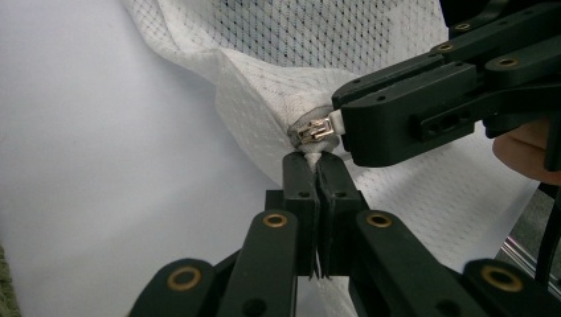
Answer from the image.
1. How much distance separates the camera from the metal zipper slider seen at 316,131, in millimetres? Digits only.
90
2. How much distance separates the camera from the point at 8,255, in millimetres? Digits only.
110
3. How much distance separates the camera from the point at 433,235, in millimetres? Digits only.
169
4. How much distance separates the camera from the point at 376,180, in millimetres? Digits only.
188
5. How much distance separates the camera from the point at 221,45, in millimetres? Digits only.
214
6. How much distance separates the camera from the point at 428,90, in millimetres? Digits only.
81
